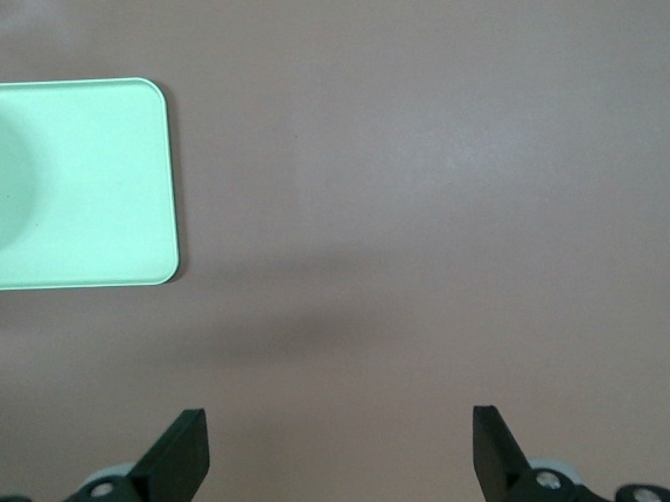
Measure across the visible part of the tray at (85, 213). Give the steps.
True size ≈ 26.6 cm
Edge pixels: (79, 81), (86, 285)
Size in the image = sqrt((86 - 79)^2 + (285 - 81)^2) = 204 px
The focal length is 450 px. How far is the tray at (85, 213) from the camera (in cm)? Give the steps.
Distance from the camera = focal length * true size / size in the image = 450 * 26.6 / 204 = 58.7 cm
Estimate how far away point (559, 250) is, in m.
0.587
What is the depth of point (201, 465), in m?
0.143
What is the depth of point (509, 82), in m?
0.565
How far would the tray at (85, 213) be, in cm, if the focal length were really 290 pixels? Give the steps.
Distance from the camera = focal length * true size / size in the image = 290 * 26.6 / 204 = 37.8 cm
